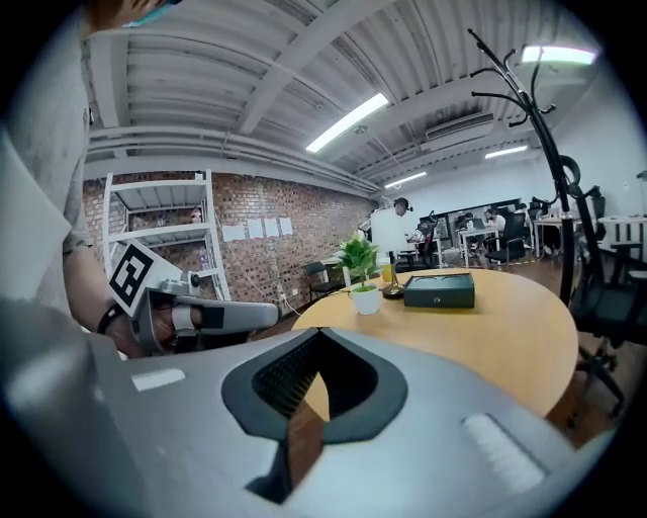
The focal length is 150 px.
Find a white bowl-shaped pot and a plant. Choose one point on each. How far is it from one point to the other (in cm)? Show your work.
White bowl-shaped pot: pixel (367, 300), depth ≈ 53.6 cm
Plant: pixel (358, 254), depth ≈ 54.4 cm
Difference in the image plane ≈ 17.4 cm
Depth difference = 54.4 - 53.6 = 0.8 cm
Total distance = √(difference in the image plane² + depth difference²) = √(17.4² + 0.8²) = 17.4 cm
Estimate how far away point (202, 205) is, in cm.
162.6
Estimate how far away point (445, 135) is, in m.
1.94
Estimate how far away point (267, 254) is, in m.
2.31
